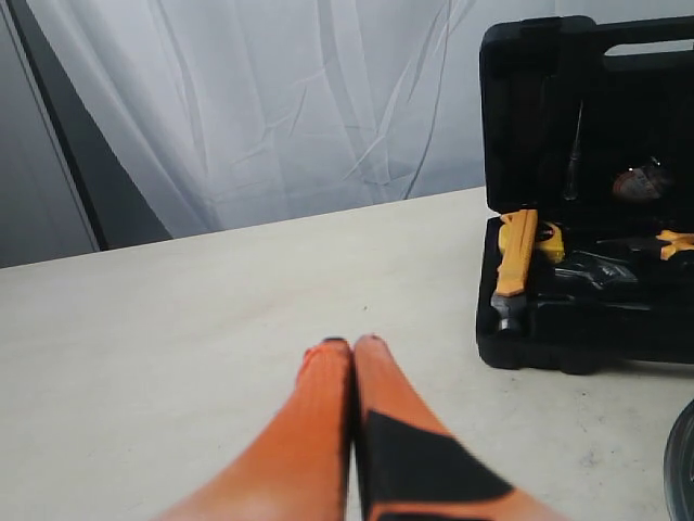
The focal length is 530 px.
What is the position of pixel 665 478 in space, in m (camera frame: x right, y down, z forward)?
(0.182, 0.137, 0.306)

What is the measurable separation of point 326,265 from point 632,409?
32.3cm

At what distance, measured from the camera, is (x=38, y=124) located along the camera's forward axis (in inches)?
30.27

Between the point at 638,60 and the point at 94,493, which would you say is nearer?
the point at 94,493

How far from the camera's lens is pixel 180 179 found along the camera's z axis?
2.587ft

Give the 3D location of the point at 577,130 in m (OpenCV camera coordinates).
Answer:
(0.200, -0.091, 0.463)

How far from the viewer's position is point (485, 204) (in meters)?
0.668

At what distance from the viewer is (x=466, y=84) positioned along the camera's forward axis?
2.399 ft

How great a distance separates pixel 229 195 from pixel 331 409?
2.420ft

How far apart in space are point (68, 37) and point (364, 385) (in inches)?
29.53

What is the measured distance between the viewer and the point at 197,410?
415 mm

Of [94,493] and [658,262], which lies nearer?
[94,493]

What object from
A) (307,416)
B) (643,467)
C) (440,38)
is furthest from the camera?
(440,38)

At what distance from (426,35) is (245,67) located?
24.1cm

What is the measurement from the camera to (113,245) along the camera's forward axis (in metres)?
0.896

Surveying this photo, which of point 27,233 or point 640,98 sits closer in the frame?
point 640,98

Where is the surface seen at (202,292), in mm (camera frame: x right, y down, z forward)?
(-153, 60, 574)

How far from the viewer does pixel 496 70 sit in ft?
1.417

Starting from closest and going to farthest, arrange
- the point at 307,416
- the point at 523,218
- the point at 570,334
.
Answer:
the point at 307,416
the point at 570,334
the point at 523,218

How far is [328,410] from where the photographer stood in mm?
87

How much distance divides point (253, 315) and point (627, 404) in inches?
12.73

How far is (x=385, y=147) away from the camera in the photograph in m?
0.772

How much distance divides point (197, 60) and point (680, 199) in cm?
57.3
